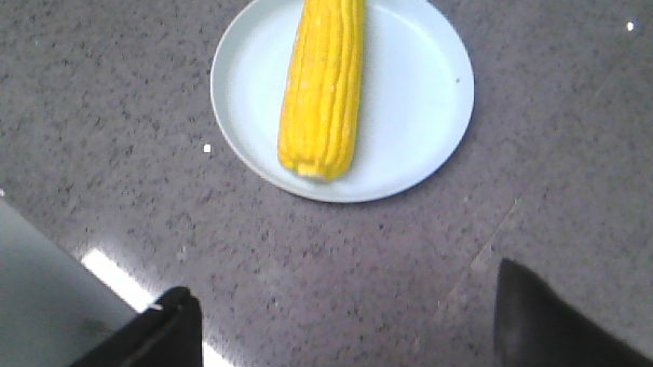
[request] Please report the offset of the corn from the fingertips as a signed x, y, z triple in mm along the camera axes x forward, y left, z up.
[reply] (211, 18, 61)
